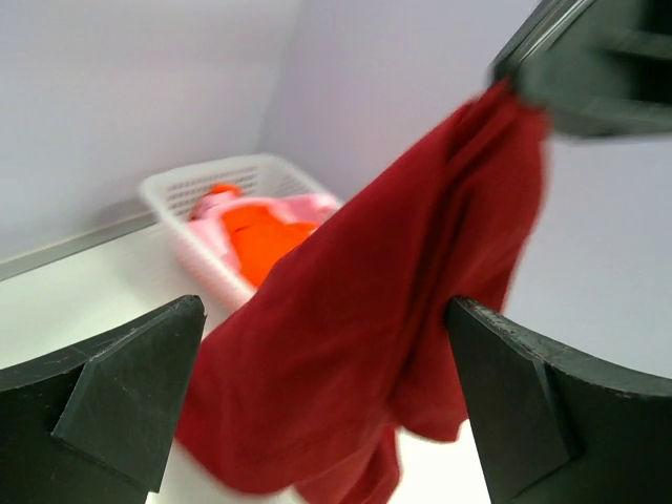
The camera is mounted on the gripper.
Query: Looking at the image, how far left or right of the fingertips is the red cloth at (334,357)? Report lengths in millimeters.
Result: right 4
